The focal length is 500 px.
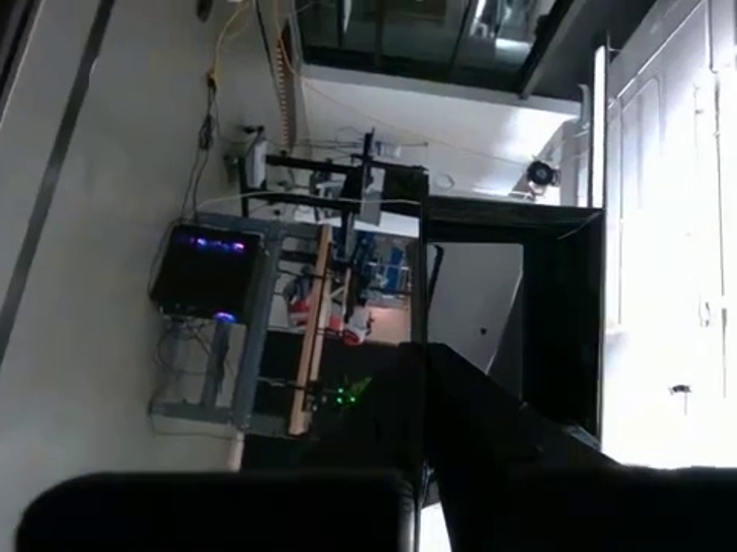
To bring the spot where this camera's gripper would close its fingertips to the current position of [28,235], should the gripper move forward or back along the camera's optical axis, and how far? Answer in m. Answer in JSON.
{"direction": "forward", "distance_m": 1.602}

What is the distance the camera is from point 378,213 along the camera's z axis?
3642mm

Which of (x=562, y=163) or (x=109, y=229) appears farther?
(x=562, y=163)

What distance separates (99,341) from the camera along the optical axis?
224.8 centimetres

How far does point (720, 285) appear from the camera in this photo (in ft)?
8.772

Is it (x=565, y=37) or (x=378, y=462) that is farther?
(x=565, y=37)

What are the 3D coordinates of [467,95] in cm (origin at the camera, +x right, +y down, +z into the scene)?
(95.7, -174.5, 478.4)

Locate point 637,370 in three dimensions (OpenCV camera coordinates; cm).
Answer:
(175.5, 61.6, 318.1)

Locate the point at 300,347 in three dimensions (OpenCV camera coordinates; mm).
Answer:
(-419, 438, 3070)

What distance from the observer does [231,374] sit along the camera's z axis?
123.55 inches

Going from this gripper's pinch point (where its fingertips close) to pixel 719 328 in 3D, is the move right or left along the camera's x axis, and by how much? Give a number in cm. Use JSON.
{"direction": "right", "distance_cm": 189.1}

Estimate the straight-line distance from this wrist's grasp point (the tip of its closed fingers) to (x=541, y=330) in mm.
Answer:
41

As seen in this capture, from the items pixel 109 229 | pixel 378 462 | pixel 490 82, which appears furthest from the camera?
pixel 490 82

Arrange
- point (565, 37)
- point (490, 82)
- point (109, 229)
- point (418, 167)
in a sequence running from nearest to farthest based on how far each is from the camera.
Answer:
point (109, 229), point (418, 167), point (565, 37), point (490, 82)

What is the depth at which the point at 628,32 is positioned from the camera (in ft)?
13.178

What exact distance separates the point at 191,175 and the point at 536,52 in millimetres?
3161

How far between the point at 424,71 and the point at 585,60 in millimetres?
1464

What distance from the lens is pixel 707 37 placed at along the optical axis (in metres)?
3.131

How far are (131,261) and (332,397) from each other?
4.434 feet

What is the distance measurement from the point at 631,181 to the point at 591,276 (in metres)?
4.052

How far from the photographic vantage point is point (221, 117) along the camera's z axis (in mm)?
3304

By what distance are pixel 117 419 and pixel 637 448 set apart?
3024 millimetres

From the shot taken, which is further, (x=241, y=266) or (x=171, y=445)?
(x=171, y=445)

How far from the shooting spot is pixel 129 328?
2.501 metres

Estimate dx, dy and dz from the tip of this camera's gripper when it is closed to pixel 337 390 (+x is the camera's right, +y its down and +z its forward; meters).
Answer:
(-0.204, 0.675, 2.914)

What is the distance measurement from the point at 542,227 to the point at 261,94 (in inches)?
172.16

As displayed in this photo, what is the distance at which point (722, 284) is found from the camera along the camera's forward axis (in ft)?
8.739
